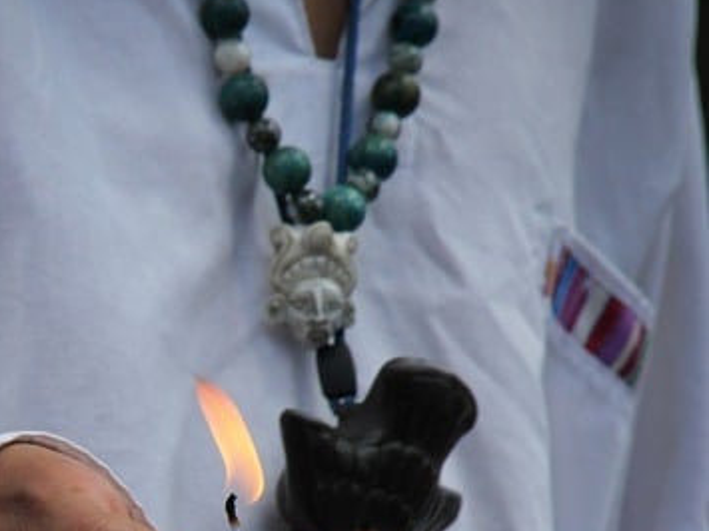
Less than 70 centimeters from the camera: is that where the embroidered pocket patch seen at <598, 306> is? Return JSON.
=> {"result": false}
